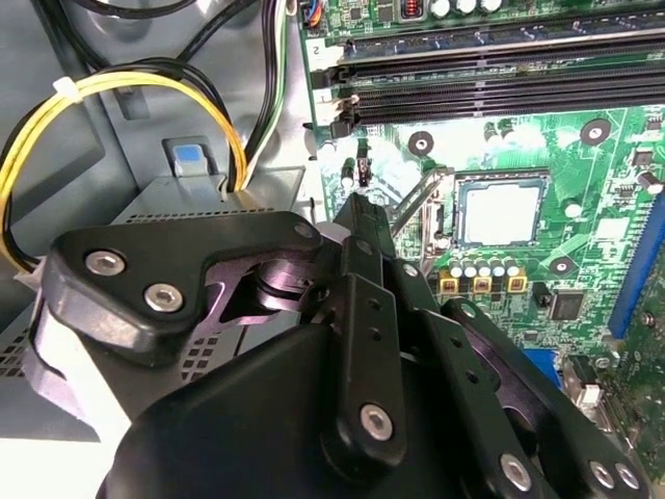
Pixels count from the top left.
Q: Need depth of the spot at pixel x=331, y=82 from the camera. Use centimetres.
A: 16.2
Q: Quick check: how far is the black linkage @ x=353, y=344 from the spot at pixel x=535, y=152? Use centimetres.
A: 15.5
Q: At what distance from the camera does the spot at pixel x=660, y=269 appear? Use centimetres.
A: 19.6
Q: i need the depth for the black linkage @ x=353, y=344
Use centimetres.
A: 7.8
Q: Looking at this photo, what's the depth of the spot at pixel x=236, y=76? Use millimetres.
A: 193
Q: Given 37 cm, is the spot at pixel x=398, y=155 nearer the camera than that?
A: Yes
